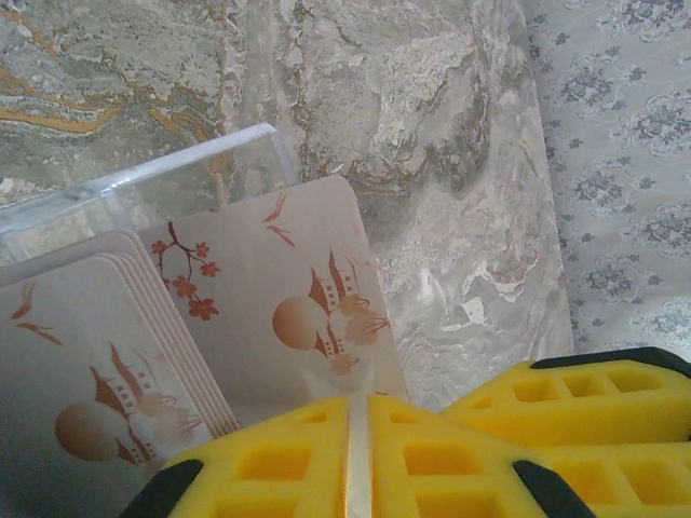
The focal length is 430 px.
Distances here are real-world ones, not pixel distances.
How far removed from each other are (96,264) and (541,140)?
1.479 feet

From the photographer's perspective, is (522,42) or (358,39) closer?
(358,39)

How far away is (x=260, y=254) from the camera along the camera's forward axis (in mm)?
90

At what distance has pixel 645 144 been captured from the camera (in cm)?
45.3

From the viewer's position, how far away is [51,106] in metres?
0.110

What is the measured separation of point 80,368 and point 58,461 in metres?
0.021

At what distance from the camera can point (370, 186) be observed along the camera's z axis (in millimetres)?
213

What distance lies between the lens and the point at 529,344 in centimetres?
38.4

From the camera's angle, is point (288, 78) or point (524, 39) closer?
point (288, 78)

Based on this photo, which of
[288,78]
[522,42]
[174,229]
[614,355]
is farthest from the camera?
[522,42]

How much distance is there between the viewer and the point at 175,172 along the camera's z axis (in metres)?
0.135

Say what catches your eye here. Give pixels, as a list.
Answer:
- clear plastic case (184, 173)

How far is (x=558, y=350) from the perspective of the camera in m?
0.456

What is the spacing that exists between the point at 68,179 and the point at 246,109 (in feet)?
0.222

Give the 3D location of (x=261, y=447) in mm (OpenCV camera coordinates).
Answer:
(-15, 31, 69)

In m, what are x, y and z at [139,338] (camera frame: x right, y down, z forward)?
(-0.037, 0.014, 0.074)

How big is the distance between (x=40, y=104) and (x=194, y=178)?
0.045 metres

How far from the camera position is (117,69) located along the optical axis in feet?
0.403
